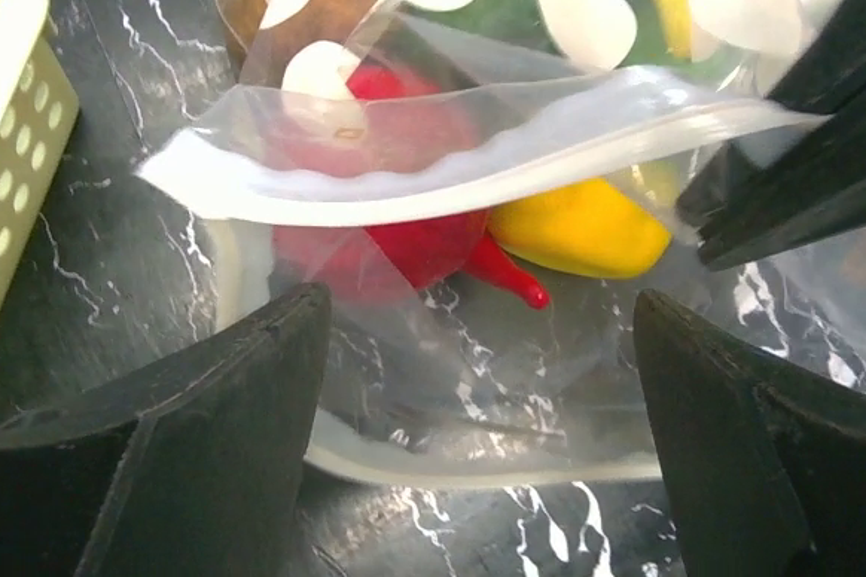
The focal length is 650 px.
The bag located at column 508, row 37 appears at a camera distance of 13 cm.
